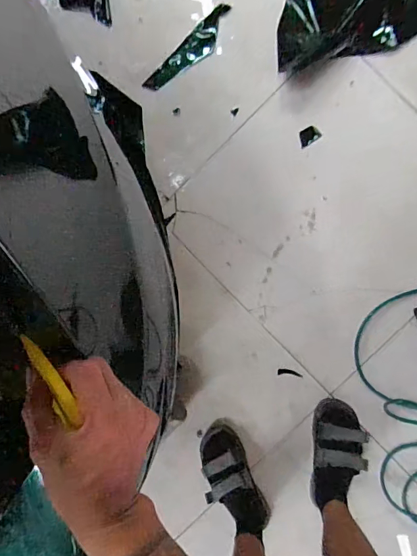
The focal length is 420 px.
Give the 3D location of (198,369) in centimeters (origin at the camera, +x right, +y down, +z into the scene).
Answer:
(-2.3, 22.1, 102.1)

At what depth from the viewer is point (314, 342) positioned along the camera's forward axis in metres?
0.988

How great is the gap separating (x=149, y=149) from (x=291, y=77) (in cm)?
36.6

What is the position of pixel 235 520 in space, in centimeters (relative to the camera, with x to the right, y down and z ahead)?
(5.8, 52.5, 91.4)

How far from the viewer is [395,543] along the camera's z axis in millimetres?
963

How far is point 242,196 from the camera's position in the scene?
99.8 centimetres

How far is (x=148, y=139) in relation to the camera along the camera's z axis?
1.004 meters

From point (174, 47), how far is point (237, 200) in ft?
1.305

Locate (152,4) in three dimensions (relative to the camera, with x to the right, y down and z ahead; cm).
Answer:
(-13.5, -65.8, 101.9)

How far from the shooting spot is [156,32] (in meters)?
1.018

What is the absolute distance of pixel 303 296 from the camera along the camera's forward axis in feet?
3.240

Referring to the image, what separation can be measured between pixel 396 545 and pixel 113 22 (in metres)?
1.400

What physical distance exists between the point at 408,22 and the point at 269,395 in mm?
904

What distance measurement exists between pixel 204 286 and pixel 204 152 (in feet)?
1.050

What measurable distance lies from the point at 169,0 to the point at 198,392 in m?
0.944

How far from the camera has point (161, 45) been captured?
1018 millimetres

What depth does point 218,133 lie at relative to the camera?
1003mm

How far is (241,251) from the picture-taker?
3.285ft
